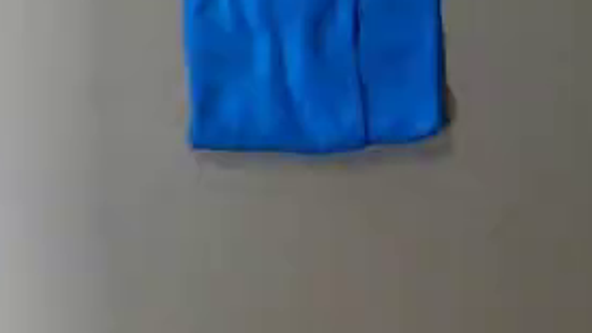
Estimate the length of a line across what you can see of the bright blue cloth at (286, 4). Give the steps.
Actual span ≈ 16.9 cm
Opposite edges: (185, 4), (438, 4)
Span in pixels = 438 - 185 = 253 px
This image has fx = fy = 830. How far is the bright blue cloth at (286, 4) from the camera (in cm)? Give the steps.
Distance = focal length × actual span / span in pixels = 830 × 16.9 / 253 = 55.4 cm
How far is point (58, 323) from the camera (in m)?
0.601
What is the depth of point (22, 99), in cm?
57.6
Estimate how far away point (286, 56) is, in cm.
55.6
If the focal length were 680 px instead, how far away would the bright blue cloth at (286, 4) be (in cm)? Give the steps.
Distance = focal length × actual span / span in pixels = 680 × 16.9 / 253 = 45.4 cm
